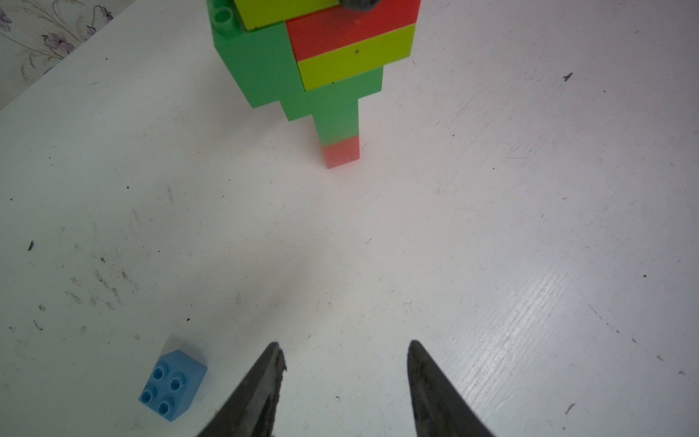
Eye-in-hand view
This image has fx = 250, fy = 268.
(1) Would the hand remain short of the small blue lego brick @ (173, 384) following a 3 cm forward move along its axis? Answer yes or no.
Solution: yes
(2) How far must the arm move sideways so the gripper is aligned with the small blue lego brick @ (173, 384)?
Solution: left 12.9 cm
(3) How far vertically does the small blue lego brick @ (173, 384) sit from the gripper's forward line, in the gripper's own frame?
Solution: down 10.0 cm
